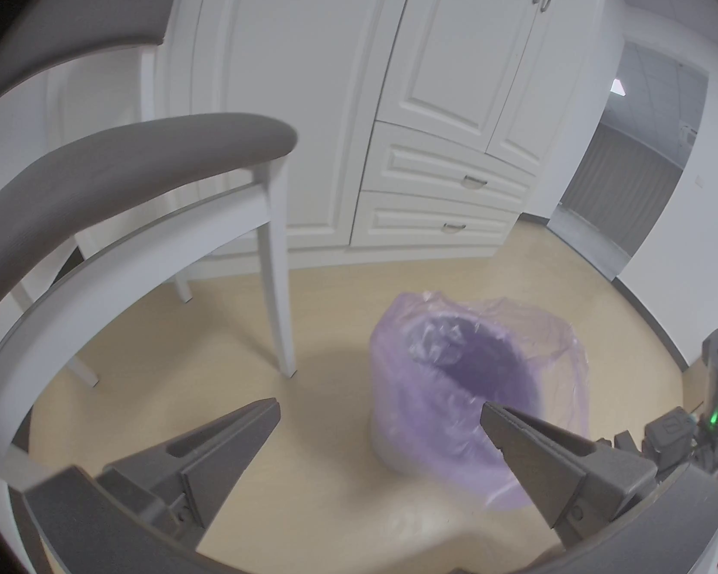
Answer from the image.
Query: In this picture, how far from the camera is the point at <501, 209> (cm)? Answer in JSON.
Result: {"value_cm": 79.5}
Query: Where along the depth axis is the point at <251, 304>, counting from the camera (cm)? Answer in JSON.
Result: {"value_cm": 57.1}
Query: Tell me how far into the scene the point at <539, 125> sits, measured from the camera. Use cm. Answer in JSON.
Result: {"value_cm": 54.6}
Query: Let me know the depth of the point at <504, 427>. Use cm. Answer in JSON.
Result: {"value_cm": 6.3}
